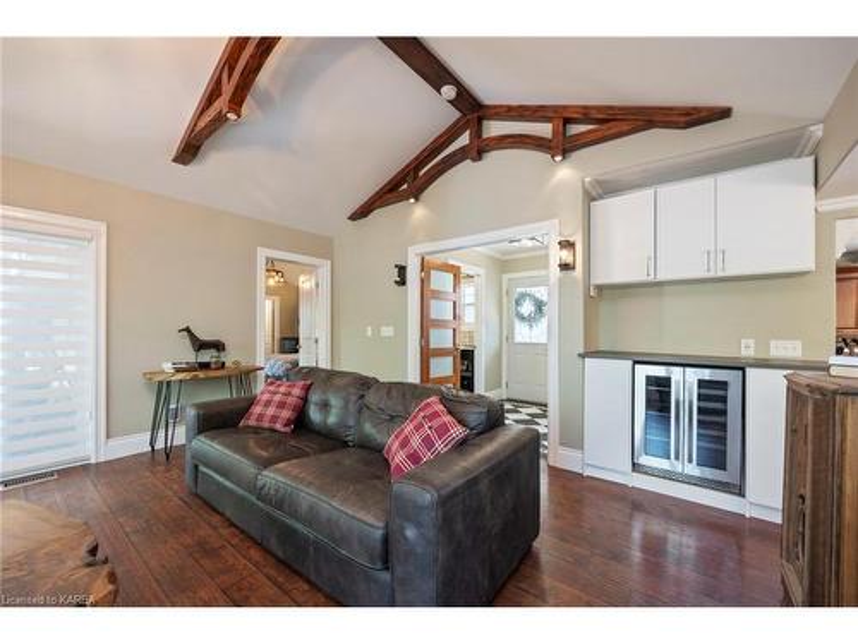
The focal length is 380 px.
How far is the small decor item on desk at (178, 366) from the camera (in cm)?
362.6
